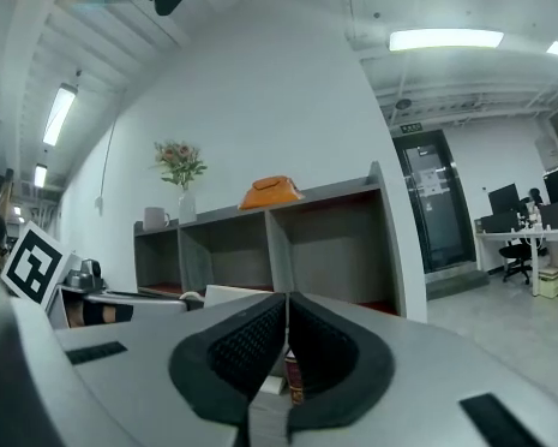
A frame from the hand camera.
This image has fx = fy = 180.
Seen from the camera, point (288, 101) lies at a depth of 0.557m.
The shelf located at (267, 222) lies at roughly 0.412m from the camera.
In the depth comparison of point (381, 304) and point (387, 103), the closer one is point (381, 304).
